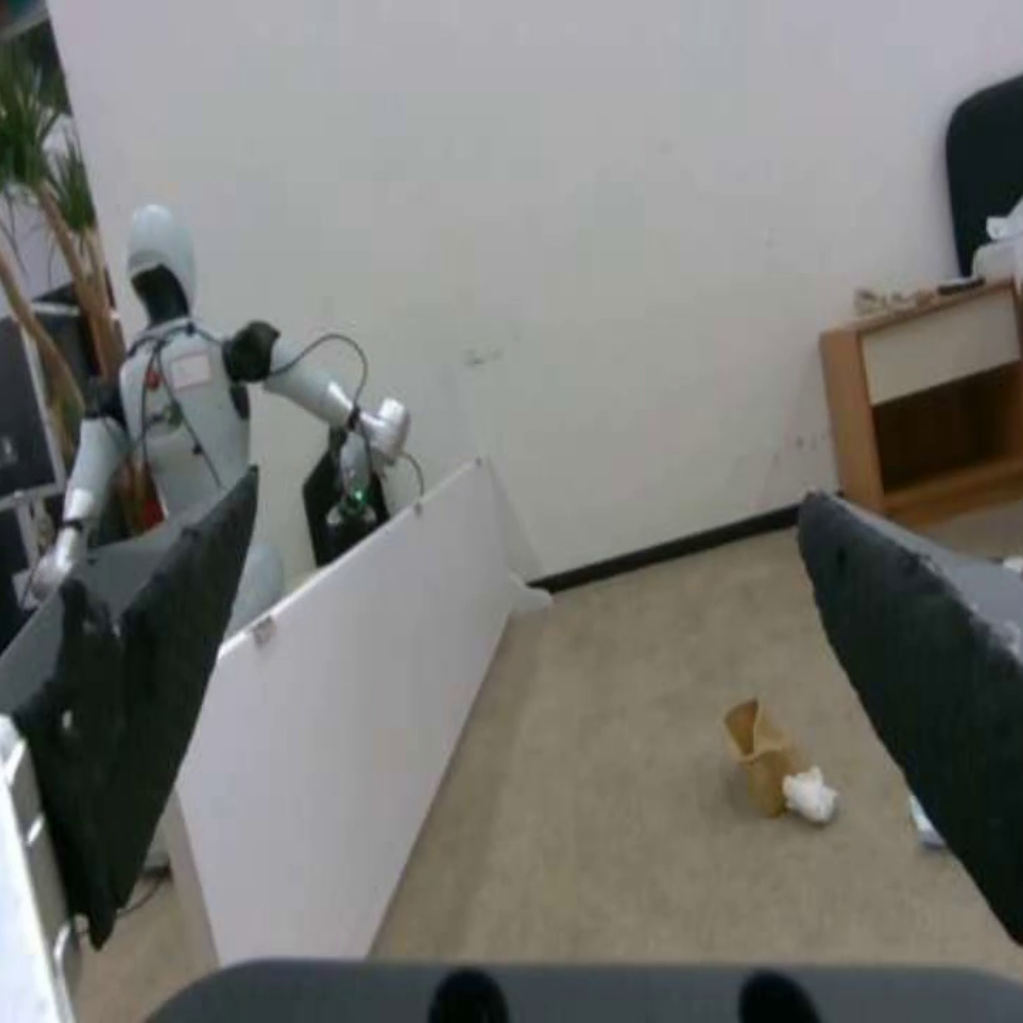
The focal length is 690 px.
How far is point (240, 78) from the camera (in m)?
2.306
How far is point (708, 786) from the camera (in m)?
1.114
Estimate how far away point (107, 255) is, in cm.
247.7
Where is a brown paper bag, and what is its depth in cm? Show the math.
Location: (766, 755)
Edge pixels: (747, 700), (785, 804)
Span in pixels = √((785 - 747)² + (804 - 700)²) = 111 px
True span ≈ 15.9 cm
Distance = focal length × true span / span in pixels = 690 × 15.9 / 111 = 98.8 cm
